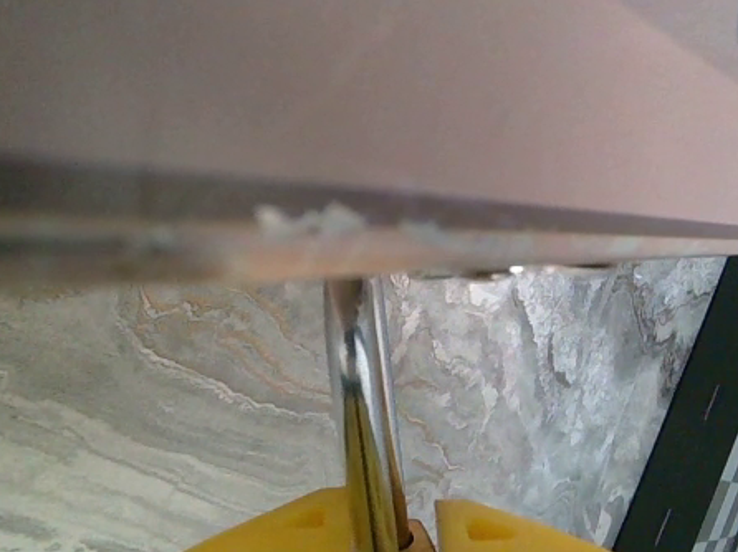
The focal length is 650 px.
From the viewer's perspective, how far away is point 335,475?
17.0cm

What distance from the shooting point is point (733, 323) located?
15.06 inches

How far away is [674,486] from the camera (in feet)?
1.232

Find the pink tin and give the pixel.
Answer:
(351,53)

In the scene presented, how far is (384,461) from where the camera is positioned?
6.9 cm

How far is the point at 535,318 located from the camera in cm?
22.8

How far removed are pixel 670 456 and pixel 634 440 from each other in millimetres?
42

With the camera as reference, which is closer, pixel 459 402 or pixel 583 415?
pixel 459 402

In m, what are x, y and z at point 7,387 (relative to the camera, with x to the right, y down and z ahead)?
(-0.057, 0.018, 0.103)

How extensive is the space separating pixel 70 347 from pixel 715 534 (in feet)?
1.426

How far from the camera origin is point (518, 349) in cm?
22.7

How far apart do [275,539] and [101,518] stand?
63 mm

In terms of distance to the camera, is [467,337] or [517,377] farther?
[517,377]

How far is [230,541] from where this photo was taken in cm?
7.6

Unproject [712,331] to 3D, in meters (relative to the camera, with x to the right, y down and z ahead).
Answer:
(0.211, 0.034, 0.389)

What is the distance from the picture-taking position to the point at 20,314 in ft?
0.334

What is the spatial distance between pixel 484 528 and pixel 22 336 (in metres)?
0.076

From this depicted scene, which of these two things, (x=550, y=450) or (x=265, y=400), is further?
(x=550, y=450)
